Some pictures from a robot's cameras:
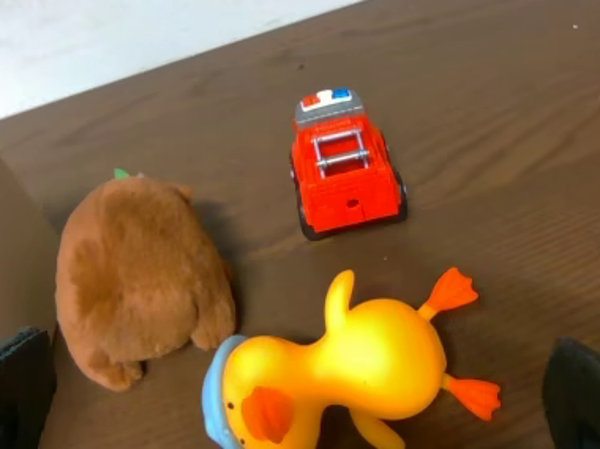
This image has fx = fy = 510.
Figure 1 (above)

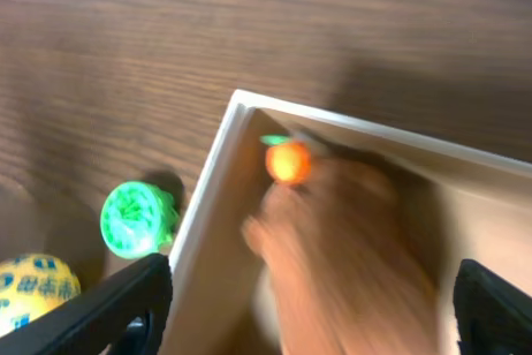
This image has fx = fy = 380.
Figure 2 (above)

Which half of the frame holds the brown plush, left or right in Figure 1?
left
